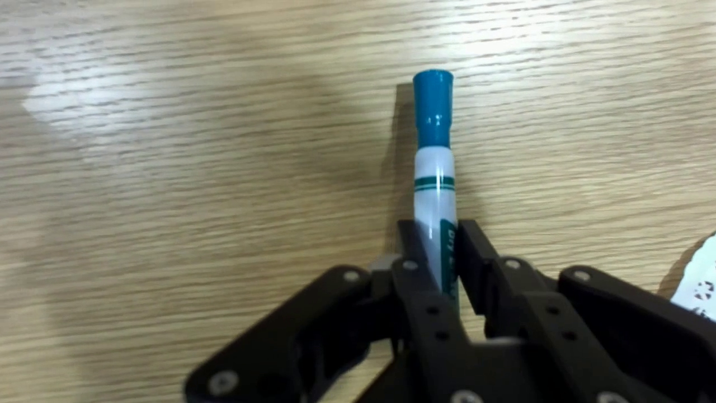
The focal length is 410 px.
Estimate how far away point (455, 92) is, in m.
0.20
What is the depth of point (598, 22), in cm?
19.6
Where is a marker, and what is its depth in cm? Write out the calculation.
Position in the image: (433, 202)
Edge pixels: (414, 189), (454, 188)
Size in the image = √((454 - 414)² + (189 - 188)²) = 40 px
True size ≈ 1.7 cm
Distance from the camera = focal length · true size / size in the image = 410 · 1.7 / 40 = 17.4 cm
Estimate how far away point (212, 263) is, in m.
0.22
